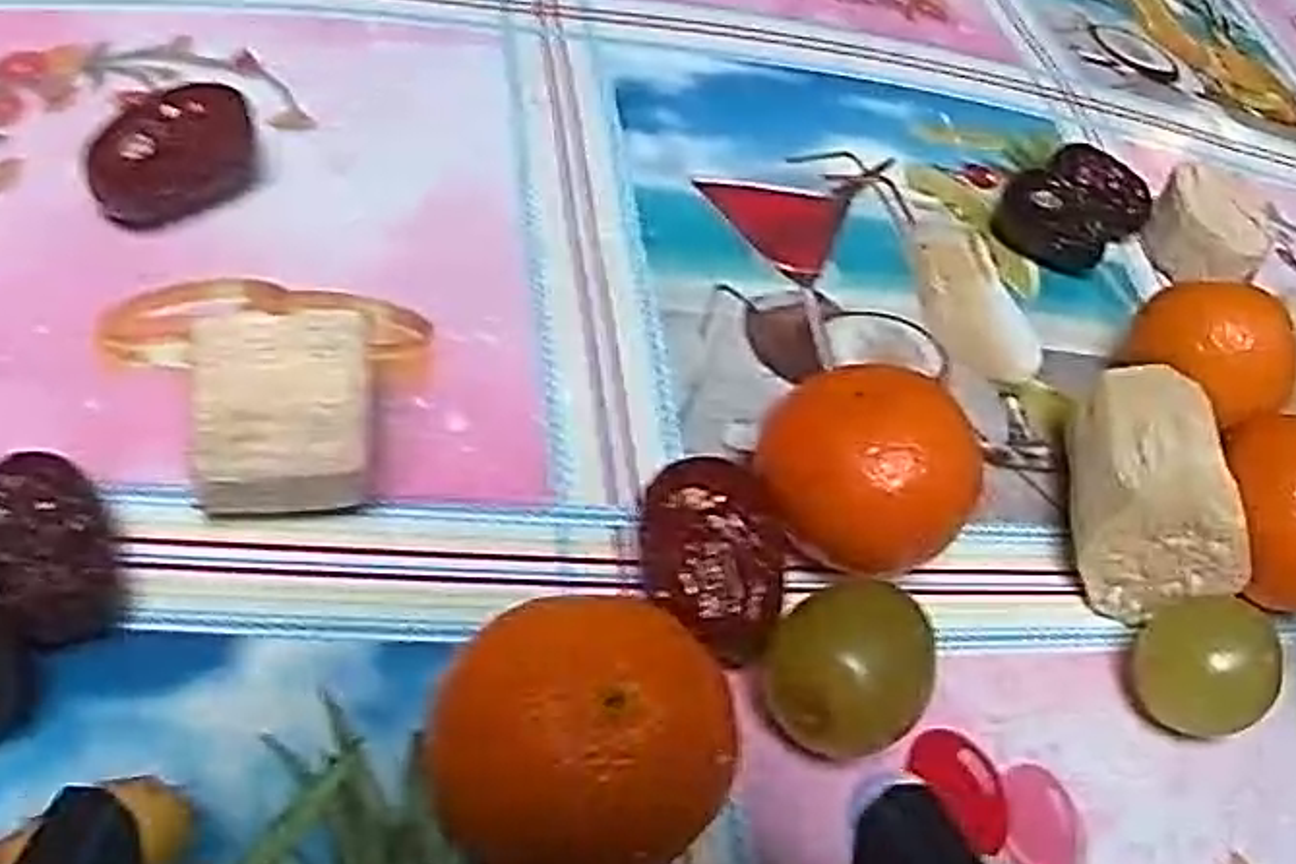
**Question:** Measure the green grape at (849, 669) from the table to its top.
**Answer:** It stands 20 mm high.

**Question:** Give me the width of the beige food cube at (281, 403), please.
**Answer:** About 24 mm, judging by the image.

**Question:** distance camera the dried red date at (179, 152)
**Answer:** I'd estimate 191 mm.

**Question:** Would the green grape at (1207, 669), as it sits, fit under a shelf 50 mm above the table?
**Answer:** Yes

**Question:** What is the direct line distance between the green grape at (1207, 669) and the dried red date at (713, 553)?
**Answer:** Approximately 85 mm.

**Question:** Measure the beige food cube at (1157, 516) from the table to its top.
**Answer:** Its top is 26 mm up.

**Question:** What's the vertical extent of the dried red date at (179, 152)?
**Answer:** It stands 19 mm high.

